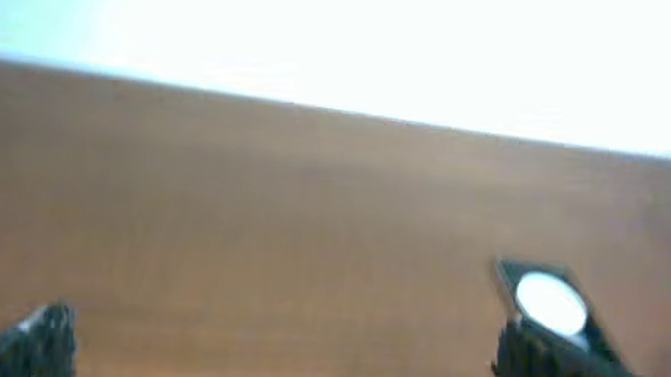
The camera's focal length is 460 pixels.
Where does the phone at [547, 303] sit, left or right, with respect to the gripper?
A: right
B: left
A

From the tips of the fingers, how far forward along the approach axis is the phone at [547, 303]?
A: 0.646 metres
B: 0.396 metres
C: 0.242 metres
D: 0.148 metres
C

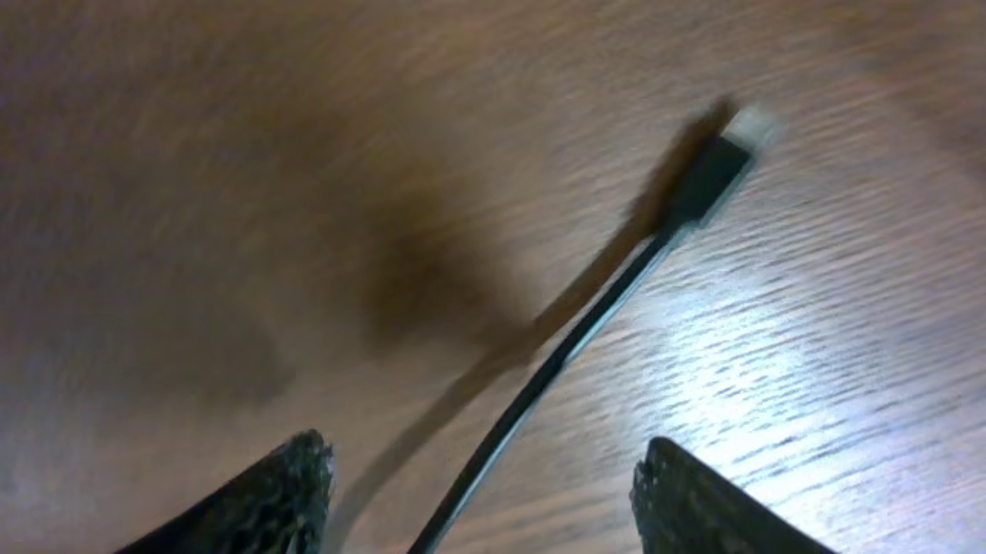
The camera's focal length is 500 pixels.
Where does the charger at [590, 317] sit, left or right, with respect to the gripper?
A: right
B: left
A

From the tips of the fingers, how far forward along the approach axis is the charger at [590, 317]?
A: 0.027 metres
B: 0.038 metres
A

